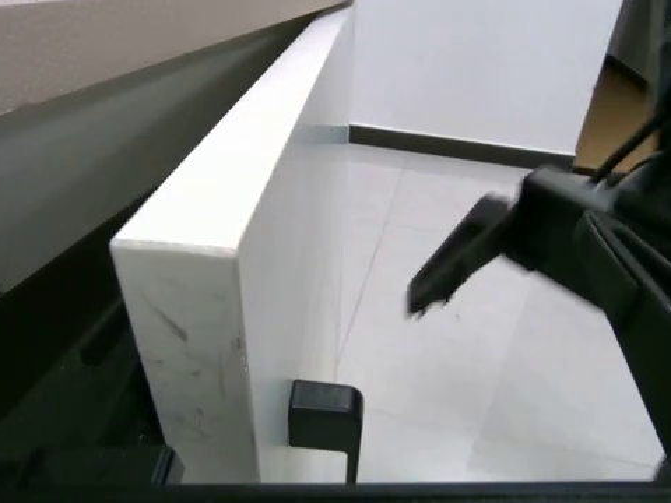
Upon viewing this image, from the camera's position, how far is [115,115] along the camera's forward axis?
0.15 metres

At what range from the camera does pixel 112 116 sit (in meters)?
0.15

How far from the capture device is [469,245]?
0.19 m

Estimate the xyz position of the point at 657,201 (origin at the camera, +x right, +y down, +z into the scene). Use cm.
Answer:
(12.9, -2.0, 17.2)

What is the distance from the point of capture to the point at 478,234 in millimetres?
195

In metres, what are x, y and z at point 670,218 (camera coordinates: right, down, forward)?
(0.130, -0.013, 0.167)

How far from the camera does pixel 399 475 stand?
699mm

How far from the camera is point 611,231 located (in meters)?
0.11

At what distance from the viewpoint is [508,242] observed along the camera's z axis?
0.21 meters

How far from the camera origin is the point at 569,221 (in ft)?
0.63

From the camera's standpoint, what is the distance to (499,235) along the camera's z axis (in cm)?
20.0
